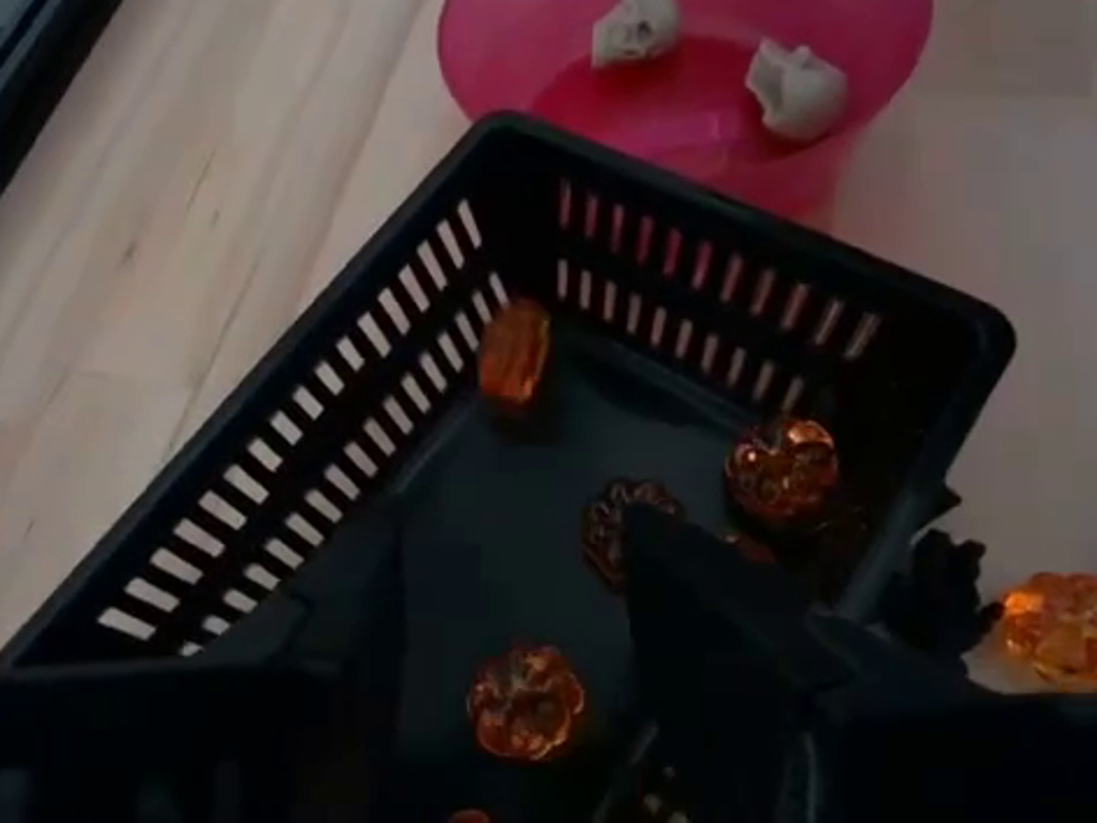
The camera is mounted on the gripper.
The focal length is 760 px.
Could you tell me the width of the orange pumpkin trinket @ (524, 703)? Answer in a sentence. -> It measures about 22 mm.
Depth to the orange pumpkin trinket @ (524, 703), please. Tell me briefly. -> 144 mm, roughly.
